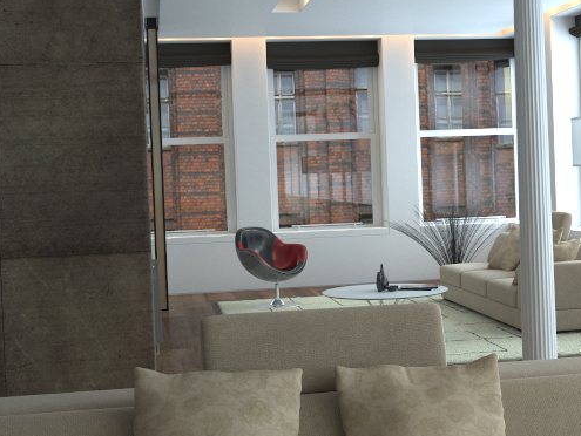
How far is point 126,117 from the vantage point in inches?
218

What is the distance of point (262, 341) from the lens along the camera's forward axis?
3304 millimetres

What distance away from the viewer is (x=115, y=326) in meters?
5.57

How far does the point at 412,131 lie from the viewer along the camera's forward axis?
12665 millimetres

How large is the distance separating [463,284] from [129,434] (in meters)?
7.08

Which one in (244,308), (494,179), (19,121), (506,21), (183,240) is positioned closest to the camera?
(19,121)

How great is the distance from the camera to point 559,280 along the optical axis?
826 cm

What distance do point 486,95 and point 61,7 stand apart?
28.0ft

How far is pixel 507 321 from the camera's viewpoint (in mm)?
8706

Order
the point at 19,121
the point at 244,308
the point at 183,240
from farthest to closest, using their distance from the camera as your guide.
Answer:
the point at 183,240
the point at 244,308
the point at 19,121

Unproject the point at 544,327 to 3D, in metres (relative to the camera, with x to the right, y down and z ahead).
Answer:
(1.36, 0.59, 5.55)

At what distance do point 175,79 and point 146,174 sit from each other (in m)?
7.26

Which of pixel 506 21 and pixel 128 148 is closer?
pixel 128 148

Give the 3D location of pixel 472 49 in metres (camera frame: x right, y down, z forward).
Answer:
(2.29, -2.12, 12.97)

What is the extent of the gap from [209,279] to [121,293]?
22.5 feet

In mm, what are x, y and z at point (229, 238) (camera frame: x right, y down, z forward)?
(-722, 242, 12430)

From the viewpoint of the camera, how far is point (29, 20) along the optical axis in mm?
5452

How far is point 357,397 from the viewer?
3.19 meters

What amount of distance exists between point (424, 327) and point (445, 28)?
905cm

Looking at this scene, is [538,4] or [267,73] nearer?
[538,4]

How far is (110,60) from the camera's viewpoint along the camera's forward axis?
5.51 metres

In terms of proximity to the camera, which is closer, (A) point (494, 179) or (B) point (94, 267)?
(B) point (94, 267)

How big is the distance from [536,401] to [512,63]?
10373mm
